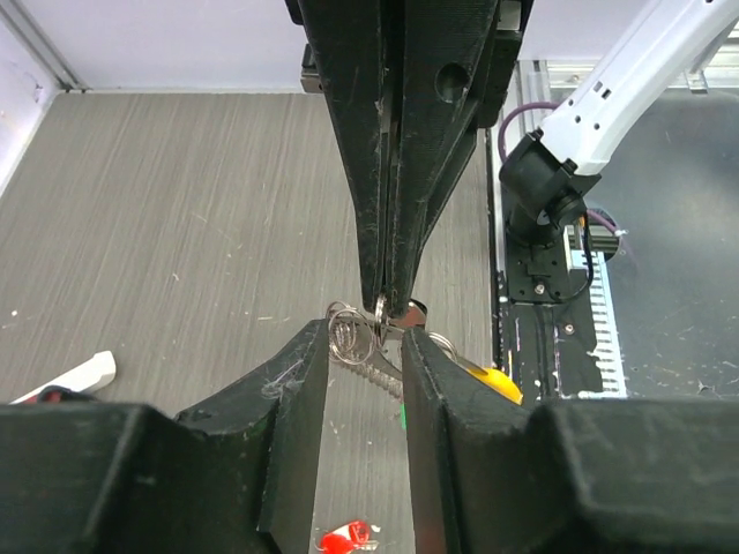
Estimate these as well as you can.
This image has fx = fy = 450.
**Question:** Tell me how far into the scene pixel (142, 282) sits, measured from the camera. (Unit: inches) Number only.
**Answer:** 22.6

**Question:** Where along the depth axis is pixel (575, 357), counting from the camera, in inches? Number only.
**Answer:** 19.3

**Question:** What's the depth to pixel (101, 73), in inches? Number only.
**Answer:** 30.2

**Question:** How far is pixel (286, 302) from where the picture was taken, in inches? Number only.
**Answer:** 21.5

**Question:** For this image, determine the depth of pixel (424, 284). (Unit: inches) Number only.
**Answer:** 21.4

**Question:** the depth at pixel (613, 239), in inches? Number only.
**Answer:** 21.5

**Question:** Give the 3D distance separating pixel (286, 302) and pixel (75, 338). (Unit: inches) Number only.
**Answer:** 10.3

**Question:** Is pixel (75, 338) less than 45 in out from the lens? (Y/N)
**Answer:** Y

